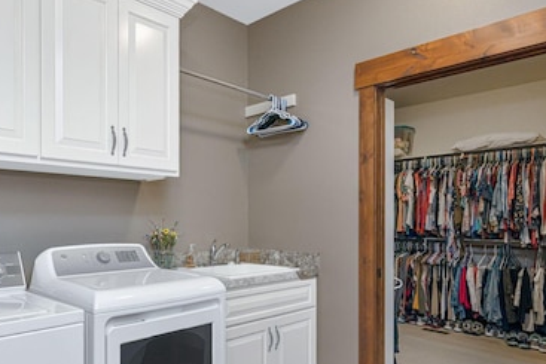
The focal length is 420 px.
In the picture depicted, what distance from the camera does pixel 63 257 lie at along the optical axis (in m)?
1.83

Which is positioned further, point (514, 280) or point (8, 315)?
point (514, 280)

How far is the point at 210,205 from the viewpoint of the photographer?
116 inches

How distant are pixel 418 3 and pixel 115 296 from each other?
2.21 metres

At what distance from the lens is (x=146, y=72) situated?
7.22 feet

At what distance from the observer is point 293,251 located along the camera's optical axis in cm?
293

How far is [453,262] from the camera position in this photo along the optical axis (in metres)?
4.86

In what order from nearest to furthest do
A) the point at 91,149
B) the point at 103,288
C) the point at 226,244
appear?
the point at 103,288
the point at 91,149
the point at 226,244

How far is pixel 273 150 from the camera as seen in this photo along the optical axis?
3.13 m

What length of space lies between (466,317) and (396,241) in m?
1.13

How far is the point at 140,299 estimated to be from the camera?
1517mm

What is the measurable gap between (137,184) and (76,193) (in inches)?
15.5

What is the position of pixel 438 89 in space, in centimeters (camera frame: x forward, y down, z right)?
(495, -95, 172)

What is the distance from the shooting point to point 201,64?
3.00m

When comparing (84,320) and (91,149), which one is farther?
(91,149)

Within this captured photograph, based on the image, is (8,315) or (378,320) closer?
(8,315)

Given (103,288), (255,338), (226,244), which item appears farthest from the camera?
(226,244)

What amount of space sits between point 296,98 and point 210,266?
1.29 m

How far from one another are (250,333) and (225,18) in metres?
2.26

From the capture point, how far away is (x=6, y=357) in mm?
1163

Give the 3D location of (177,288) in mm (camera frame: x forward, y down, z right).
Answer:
(1669, 444, -396)

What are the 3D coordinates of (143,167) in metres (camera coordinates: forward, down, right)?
(2.12, -0.07, -0.67)

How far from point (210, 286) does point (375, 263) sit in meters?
1.14
